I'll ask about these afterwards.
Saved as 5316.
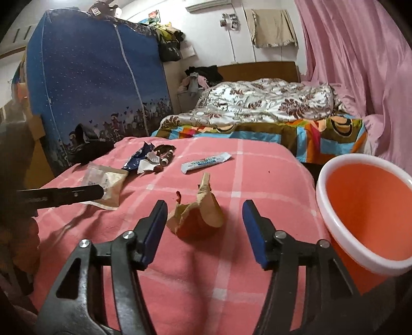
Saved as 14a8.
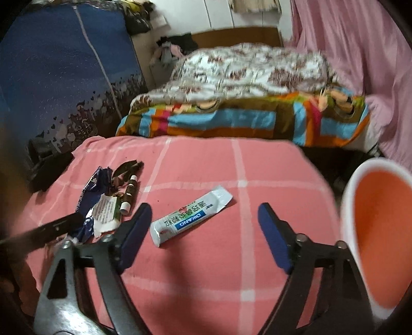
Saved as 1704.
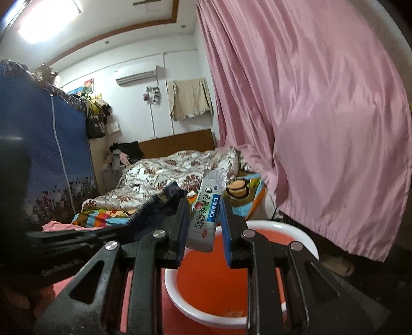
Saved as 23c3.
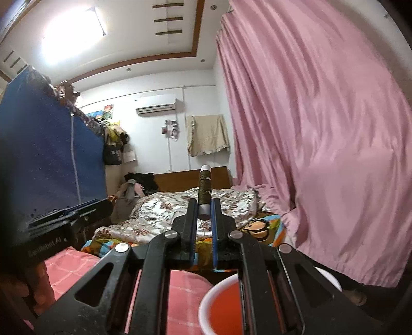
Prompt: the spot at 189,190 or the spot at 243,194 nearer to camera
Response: the spot at 243,194

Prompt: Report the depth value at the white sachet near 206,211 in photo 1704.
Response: about 119 mm

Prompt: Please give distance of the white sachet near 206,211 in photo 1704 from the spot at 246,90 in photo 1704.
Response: about 1311 mm

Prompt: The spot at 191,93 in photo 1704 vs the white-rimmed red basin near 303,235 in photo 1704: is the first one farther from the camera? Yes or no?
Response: yes

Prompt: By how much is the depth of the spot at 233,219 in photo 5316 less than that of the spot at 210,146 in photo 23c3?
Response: 2674 mm

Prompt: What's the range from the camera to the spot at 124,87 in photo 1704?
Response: about 2510 mm

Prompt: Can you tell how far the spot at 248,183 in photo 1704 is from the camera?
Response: about 792 mm

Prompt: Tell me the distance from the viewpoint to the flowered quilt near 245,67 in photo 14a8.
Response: about 744 mm

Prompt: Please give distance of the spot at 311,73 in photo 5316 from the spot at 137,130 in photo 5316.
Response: about 2032 mm

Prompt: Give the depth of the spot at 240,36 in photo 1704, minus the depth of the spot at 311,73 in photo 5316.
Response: -247 mm

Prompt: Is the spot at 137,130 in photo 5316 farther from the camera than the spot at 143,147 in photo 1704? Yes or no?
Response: no

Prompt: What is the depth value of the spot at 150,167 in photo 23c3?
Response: about 2763 mm

